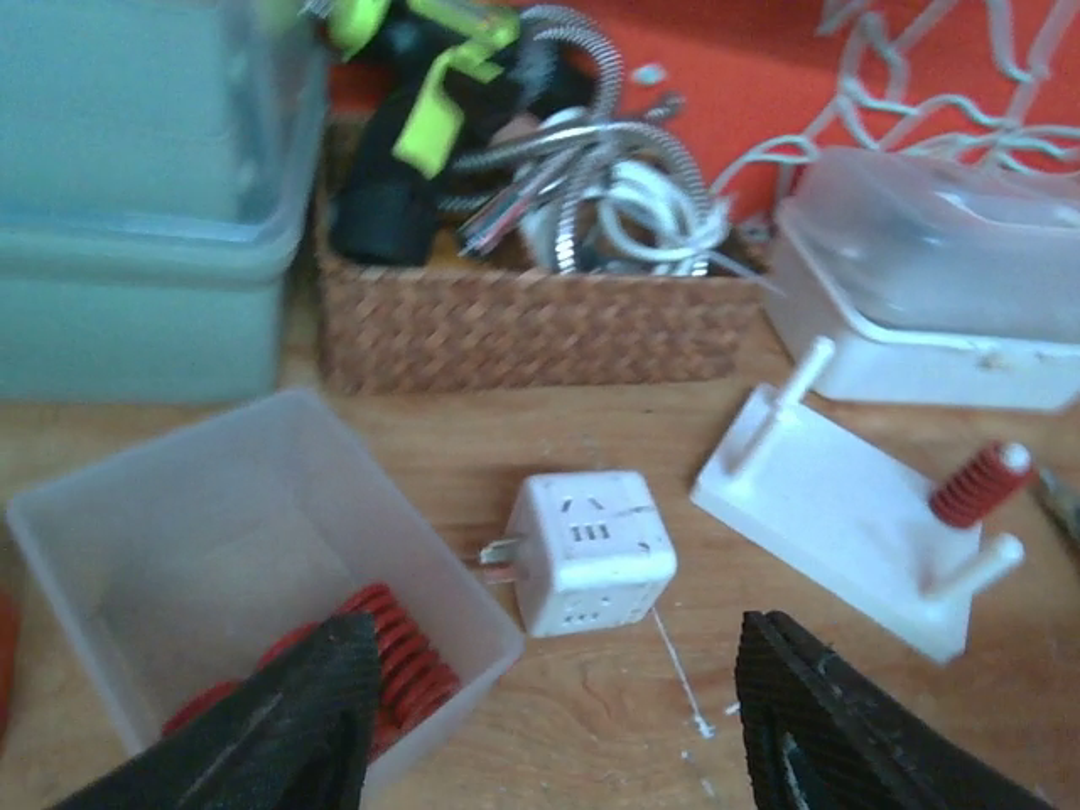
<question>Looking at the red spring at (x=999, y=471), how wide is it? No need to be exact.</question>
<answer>It measures about 3 cm.</answer>
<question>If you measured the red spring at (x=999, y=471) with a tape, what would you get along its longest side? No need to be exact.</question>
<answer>I'd guess 6 cm.</answer>
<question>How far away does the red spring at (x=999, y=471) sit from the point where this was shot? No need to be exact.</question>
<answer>The camera is 36 cm from the red spring at (x=999, y=471).</answer>
